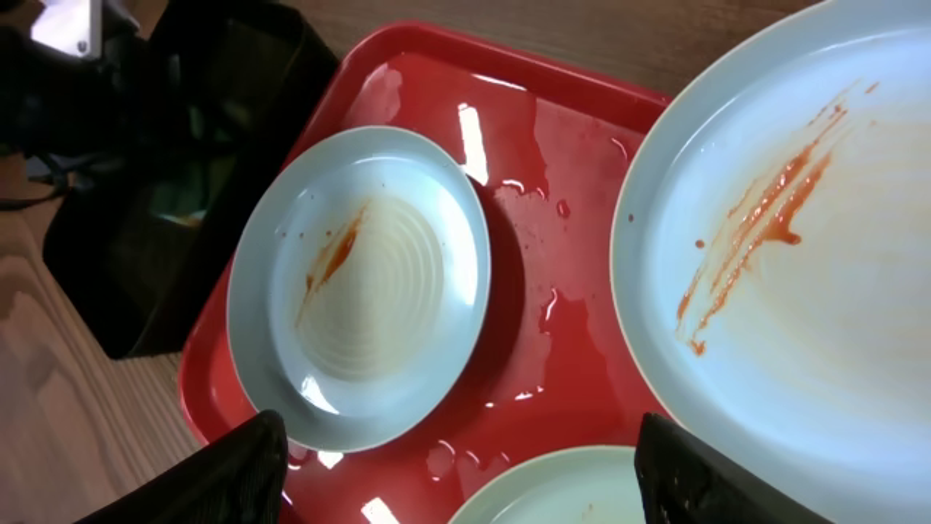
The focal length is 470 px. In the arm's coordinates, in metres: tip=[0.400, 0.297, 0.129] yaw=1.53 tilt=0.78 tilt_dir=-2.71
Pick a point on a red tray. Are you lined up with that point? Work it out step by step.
Red tray: pixel (550, 393)
Going straight down, the gripper lands at: (584, 405)
Error right in the picture ~ -0.016 m
Error up in the picture ~ 0.005 m
Picture right, in the arm's axes = (cos(yaw), sin(yaw)) = (cos(1.53), sin(1.53)) = (0.041, 0.999)
Picture up, in the arm's axes = (-sin(yaw), cos(yaw)) = (-0.999, 0.041)
Move = error right * picture right + error up * picture up = -0.016 * (0.041, 0.999) + 0.005 * (-0.999, 0.041) = (-0.006, -0.016) m
Target = tip + move = (0.400, 0.297) + (-0.006, -0.016) = (0.394, 0.281) m
Distance to move = sqrt((-0.006)**2 + (-0.016)**2) = 0.017 m
Lined up (within 0.02 m)? 0.017 < 0.02, so yes
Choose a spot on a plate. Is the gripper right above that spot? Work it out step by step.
Plate: pixel (360, 278)
Going straight down, the gripper lands at: (584, 405)
Error right in the picture ~ -0.129 m
Error up in the picture ~ 0.070 m
Picture right, in the arm's axes = (cos(yaw), sin(yaw)) = (cos(1.53), sin(1.53)) = (0.041, 0.999)
Picture up, in the arm's axes = (-sin(yaw), cos(yaw)) = (-0.999, 0.041)
Move = error right * picture right + error up * picture up = -0.129 * (0.041, 0.999) + 0.070 * (-0.999, 0.041) = (-0.075, -0.126) m
Target = tip + move = (0.400, 0.297) + (-0.075, -0.126) = (0.325, 0.171) m
Distance to move = sqrt((-0.075)**2 + (-0.126)**2) = 0.147 m
Lined up (within 0.02 m)? 0.147 >= 0.02, so no
